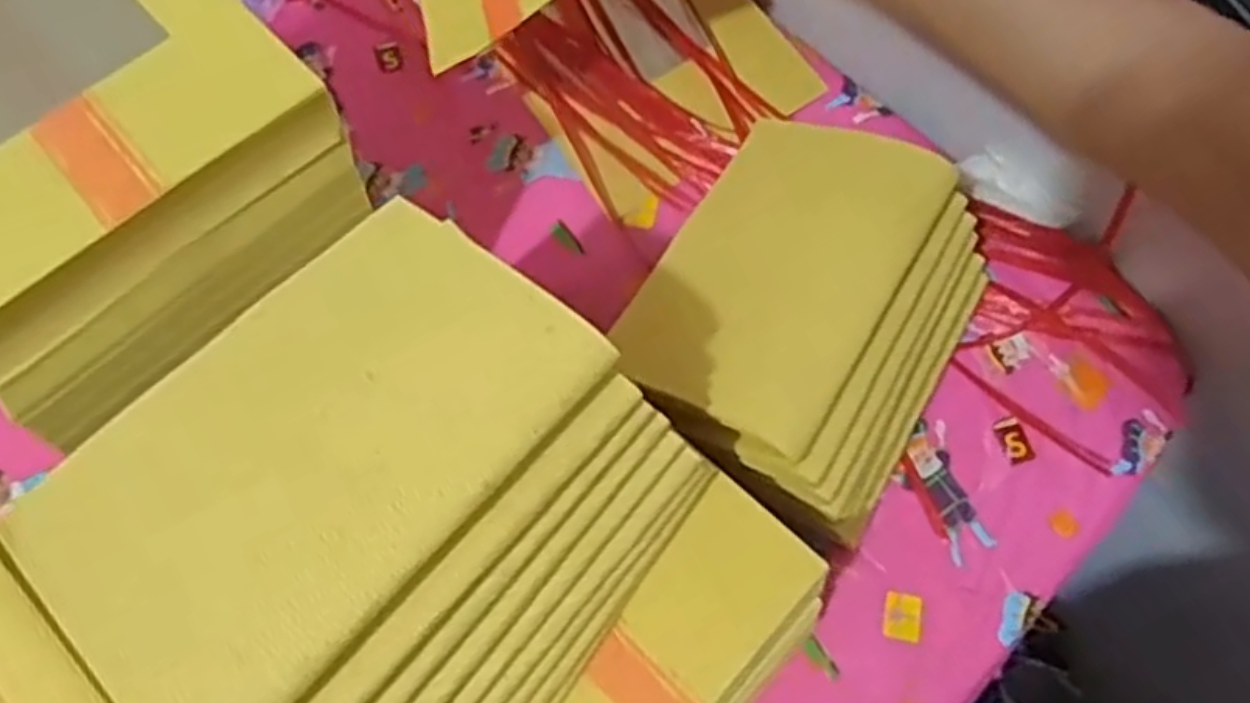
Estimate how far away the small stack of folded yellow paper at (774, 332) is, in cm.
46.8
